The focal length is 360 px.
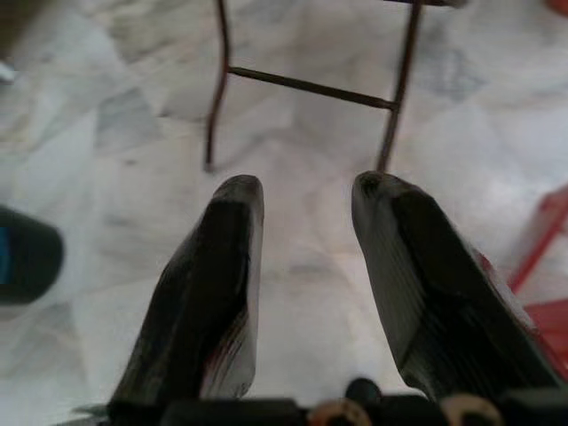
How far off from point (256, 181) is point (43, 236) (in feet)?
3.287

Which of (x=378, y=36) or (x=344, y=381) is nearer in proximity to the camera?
(x=344, y=381)

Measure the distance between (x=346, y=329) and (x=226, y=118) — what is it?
1.910ft

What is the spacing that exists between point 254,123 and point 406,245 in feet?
2.819

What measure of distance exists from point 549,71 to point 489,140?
0.790ft

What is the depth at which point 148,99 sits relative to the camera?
1029mm

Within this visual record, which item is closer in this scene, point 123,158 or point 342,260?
point 342,260

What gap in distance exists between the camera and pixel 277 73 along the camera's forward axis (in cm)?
90.9

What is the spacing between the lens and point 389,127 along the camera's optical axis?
69.6 centimetres

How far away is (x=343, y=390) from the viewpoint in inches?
25.67

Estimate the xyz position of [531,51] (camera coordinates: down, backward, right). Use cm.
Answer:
(-36.3, -83.0, 58.3)

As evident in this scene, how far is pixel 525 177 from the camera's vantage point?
2.263 feet

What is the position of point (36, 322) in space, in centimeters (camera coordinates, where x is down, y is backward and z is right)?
(29.8, -92.8, -63.3)

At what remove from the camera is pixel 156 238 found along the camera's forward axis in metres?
0.875

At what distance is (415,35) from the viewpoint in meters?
0.654

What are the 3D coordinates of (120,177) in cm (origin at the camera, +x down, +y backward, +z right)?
(-8.1, -97.4, -43.8)

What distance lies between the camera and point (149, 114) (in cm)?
101.0

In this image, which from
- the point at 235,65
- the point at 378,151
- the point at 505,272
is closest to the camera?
the point at 505,272

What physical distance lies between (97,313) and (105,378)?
5.92 inches

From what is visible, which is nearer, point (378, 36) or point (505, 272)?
point (505, 272)

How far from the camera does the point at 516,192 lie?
0.679 meters

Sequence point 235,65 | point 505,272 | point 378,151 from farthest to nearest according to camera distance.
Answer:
point 235,65 > point 378,151 > point 505,272

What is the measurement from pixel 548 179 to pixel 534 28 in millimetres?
417
